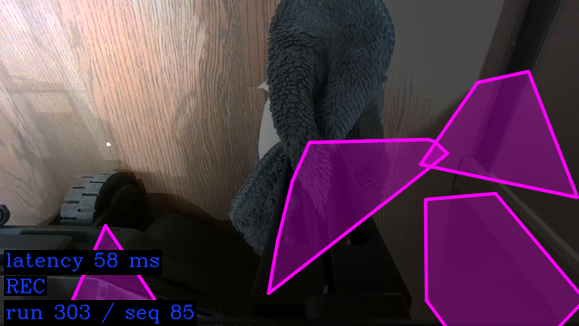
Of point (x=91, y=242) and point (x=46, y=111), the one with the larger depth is point (x=46, y=111).
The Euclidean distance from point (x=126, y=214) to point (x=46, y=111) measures 21.3 cm.
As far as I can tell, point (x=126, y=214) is 49.7 cm from the camera.
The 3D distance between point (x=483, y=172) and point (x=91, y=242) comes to 57.5 cm.
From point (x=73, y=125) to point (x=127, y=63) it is 15.8 cm.
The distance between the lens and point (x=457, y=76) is 43.8 cm.
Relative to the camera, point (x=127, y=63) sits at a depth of 43.6 cm.
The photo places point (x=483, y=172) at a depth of 44.8 cm.
